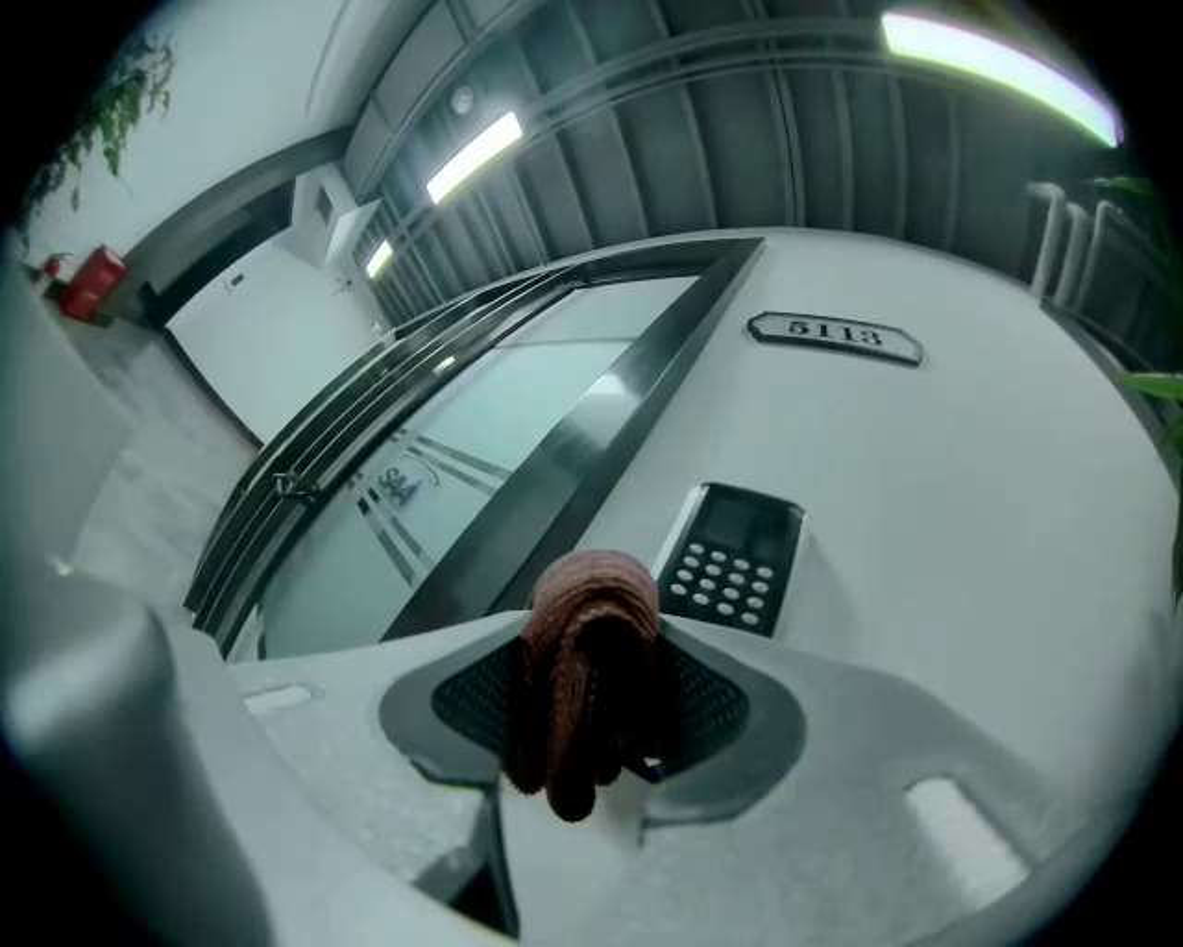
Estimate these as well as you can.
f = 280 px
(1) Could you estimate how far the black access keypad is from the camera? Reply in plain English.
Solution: The depth is 14.8 cm.
